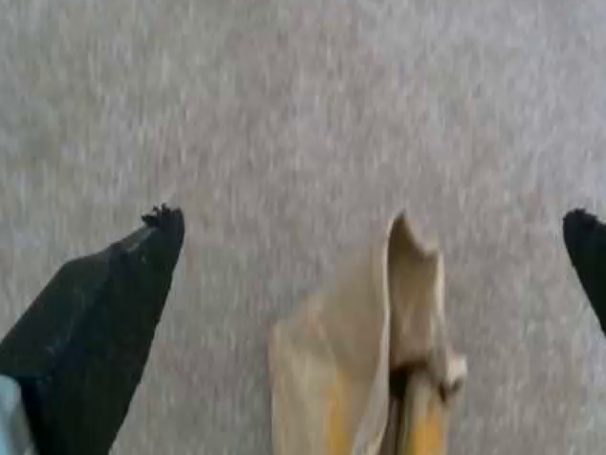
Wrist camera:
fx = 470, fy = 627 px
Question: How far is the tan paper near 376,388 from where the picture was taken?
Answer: 0.137 meters

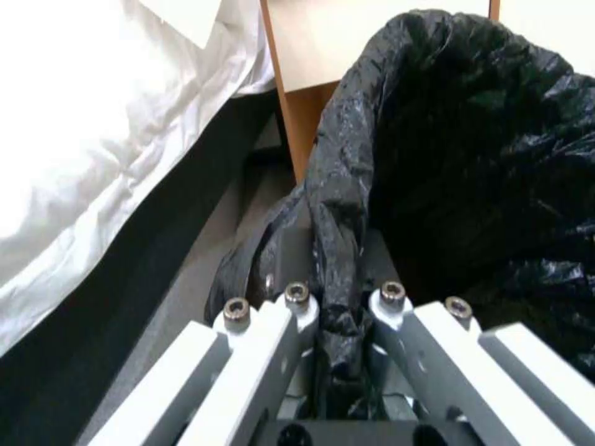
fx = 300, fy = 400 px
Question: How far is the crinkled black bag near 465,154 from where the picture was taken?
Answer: 0.183 meters

